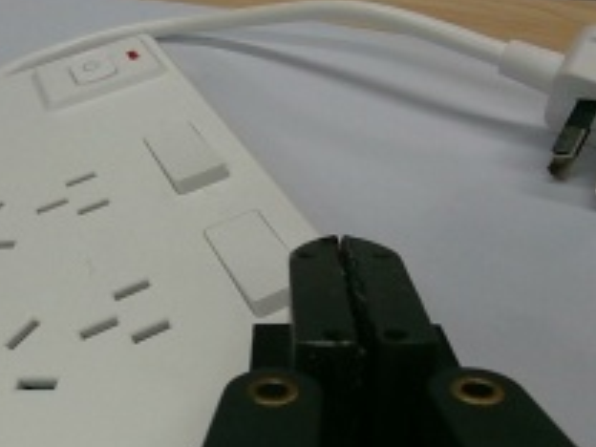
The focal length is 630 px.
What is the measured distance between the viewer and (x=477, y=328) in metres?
0.147

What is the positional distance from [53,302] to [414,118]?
0.132m

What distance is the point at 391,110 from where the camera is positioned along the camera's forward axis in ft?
0.707

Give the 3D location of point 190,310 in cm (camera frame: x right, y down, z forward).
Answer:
(-2.2, 1.8, 12.4)

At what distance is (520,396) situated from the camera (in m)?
0.070

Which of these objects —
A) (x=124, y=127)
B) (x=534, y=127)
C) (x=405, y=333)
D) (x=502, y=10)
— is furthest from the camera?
(x=502, y=10)

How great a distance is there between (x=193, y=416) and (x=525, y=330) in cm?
8.3

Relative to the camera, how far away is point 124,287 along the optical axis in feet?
0.429

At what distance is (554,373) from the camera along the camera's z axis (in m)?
0.136

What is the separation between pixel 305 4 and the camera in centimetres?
22.5

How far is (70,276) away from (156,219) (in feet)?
0.077

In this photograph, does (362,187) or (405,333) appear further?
(362,187)

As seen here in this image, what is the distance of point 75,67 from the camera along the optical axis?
199mm

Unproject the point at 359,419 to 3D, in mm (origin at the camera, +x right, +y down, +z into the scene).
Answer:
(8, 25, 79)

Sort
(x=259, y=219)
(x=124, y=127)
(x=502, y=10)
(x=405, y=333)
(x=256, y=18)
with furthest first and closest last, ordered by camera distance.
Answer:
(x=502, y=10) > (x=256, y=18) > (x=124, y=127) > (x=259, y=219) > (x=405, y=333)

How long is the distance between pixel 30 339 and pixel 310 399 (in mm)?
77

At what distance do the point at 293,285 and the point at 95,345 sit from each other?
50mm

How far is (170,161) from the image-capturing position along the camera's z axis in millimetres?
161

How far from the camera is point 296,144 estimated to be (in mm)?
205

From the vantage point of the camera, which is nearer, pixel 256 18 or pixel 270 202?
pixel 270 202

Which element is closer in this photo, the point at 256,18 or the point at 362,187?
the point at 362,187

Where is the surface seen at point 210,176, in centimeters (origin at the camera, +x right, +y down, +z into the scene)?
(-2.2, -1.1, 15.4)
